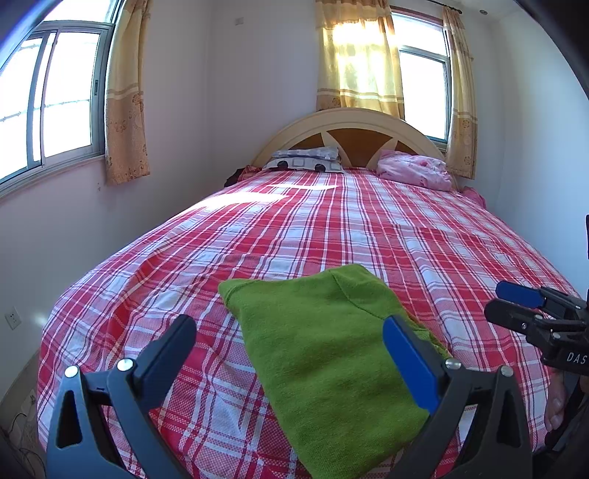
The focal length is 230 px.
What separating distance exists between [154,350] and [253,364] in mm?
160

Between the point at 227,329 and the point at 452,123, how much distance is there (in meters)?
2.199

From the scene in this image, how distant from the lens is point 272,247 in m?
0.510

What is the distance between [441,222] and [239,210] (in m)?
0.733

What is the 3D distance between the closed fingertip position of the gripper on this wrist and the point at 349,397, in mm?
112

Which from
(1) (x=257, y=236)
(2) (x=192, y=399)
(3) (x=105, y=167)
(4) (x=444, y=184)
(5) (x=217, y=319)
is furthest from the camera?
(4) (x=444, y=184)

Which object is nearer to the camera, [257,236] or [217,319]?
[217,319]

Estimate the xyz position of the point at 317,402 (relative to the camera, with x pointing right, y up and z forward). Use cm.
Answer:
(2.6, -12.9, 16.1)

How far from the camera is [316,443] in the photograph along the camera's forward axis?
0.127m

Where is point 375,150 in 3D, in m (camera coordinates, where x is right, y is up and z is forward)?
(0.736, 0.850, 1.657)

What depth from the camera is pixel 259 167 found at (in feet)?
6.329

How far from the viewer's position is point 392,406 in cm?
14.8

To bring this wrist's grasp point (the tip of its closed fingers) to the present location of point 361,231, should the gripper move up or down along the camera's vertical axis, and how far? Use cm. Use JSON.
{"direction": "up", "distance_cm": 9.0}

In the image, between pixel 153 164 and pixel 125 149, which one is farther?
pixel 153 164

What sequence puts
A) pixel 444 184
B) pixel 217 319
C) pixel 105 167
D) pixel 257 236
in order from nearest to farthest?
1. pixel 217 319
2. pixel 257 236
3. pixel 105 167
4. pixel 444 184

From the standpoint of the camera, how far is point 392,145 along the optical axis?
159.1 centimetres

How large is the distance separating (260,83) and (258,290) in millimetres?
2083

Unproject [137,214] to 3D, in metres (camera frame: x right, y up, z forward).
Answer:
(-1.020, 0.253, 1.276)

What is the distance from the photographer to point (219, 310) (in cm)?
32.5

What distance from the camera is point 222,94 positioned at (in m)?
1.724

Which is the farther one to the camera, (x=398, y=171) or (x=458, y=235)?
(x=398, y=171)

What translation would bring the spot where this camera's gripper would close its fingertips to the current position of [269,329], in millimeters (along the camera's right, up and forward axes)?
(-19, -49, 104)

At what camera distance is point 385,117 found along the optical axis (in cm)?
148.9

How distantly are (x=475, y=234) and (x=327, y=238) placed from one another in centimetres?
55.3

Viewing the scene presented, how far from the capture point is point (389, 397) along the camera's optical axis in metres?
0.158

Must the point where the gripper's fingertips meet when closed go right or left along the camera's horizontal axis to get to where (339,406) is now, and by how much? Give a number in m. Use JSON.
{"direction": "right", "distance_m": 0.045}

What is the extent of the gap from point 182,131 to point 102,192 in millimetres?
894
